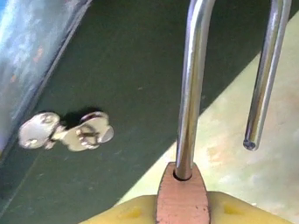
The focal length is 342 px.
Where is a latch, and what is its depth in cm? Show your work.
Location: (66, 130)
Edges: (18, 132), (113, 131)
Size in pixels = √((113 − 18)² + (132 − 131)²) = 95 px
Actual size ≈ 4.0 cm
Depth = focal length × actual size ÷ size in pixels = 342 × 4.0 ÷ 95 = 14.4 cm
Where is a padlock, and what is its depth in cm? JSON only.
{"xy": [182, 219], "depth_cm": 7.5}
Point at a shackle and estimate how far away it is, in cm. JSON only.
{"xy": [190, 70], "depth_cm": 7.5}
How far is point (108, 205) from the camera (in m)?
0.219
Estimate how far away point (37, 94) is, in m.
0.122
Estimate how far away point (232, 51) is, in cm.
14.7
